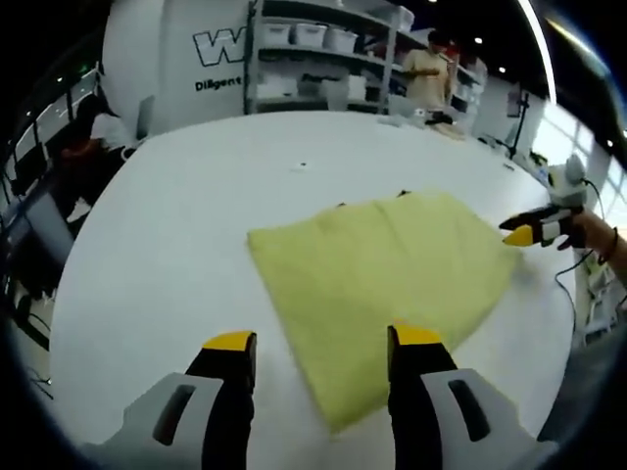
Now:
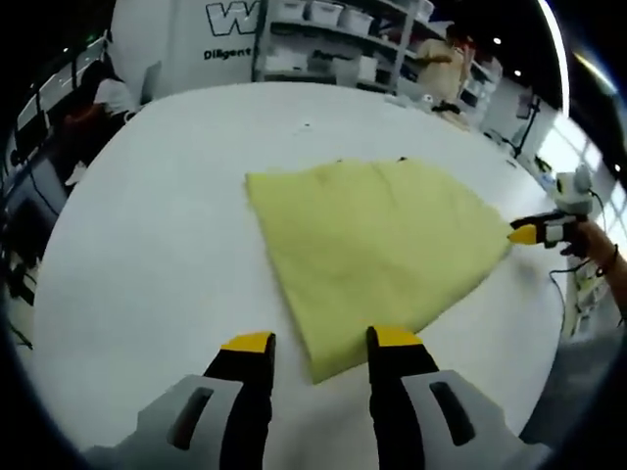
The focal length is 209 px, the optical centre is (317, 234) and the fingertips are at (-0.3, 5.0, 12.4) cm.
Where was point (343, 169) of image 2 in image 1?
[346, 214]
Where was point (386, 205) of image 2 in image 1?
[389, 251]
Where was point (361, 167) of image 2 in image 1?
[363, 209]
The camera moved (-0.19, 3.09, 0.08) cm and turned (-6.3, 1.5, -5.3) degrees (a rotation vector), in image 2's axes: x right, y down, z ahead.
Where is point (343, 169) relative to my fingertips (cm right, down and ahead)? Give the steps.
In image 1: (346, 214)
Lens distortion: too large to triangulate
Depth by eye ≈ 24.6 cm
Right of the camera ≈ 3.1 cm
Down from the camera ≈ -8.0 cm
From the fingertips = (right, down, depth) - fingertips = (3.1, -8.0, 24.6) - (-0.3, 5.0, 12.4) = (3.4, -13.0, 12.2) cm
Would the fingertips close on that exact spot? no
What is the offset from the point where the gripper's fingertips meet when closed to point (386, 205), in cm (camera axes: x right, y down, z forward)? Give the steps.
In image 1: (389, 251)
Lens distortion: too large to triangulate
Depth by eye ≈ 20.8 cm
Right of the camera ≈ 7.2 cm
Down from the camera ≈ -3.1 cm
From the fingertips = (right, down, depth) - fingertips = (7.2, -3.1, 20.8) - (-0.3, 5.0, 12.4) = (7.5, -8.1, 8.4) cm
Would the fingertips close on that exact spot? no
